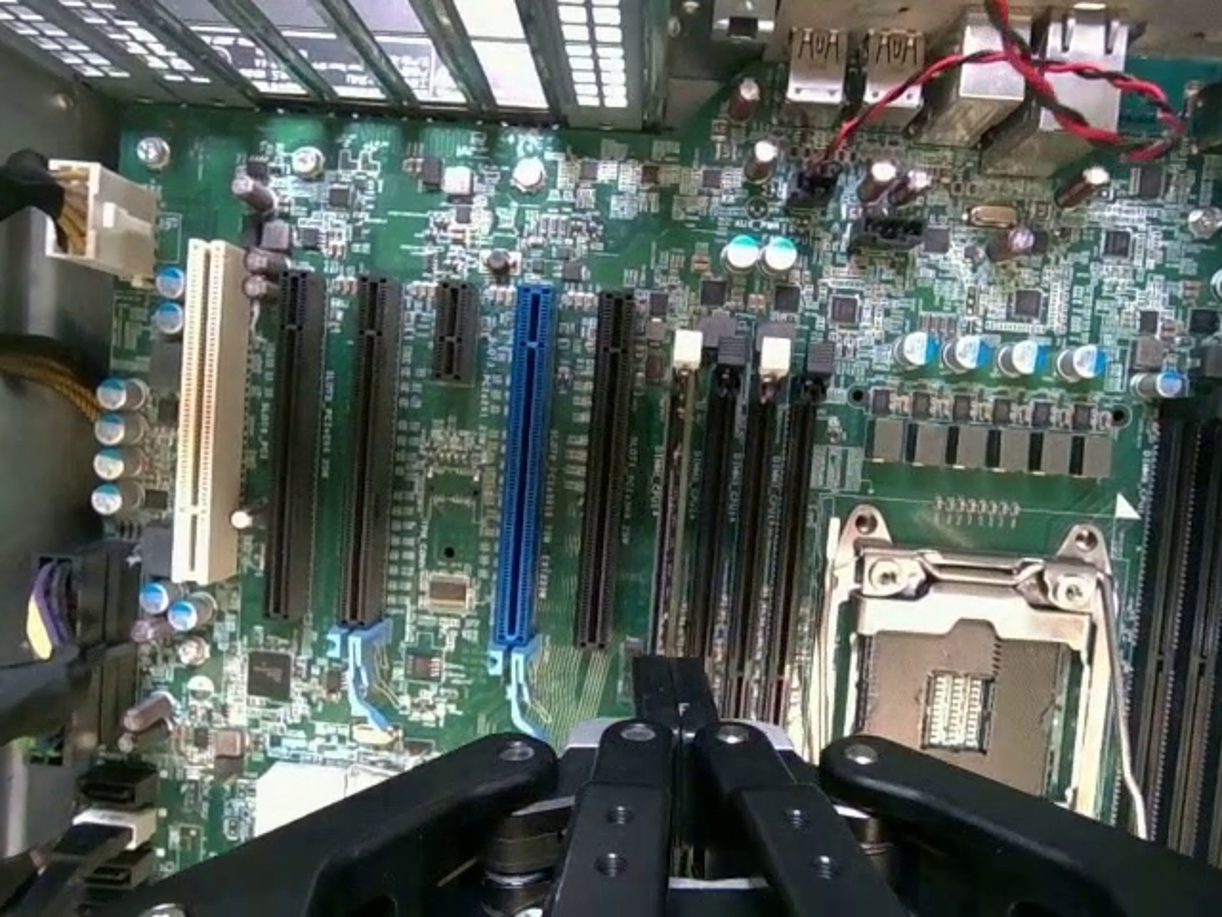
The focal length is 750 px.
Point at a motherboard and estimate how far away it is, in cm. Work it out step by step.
Position in the image: (545, 409)
Edges: (99, 489), (1155, 431)
Size in the image = sqrt((1155 - 99)^2 + (489 - 431)^2) = 1058 px
Physical size: about 27.3 cm
Distance = focal length * physical size / size in the image = 750 * 27.3 / 1058 = 19.4 cm
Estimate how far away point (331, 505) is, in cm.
20.0
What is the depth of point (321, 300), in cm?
19.5
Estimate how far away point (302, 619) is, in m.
0.203
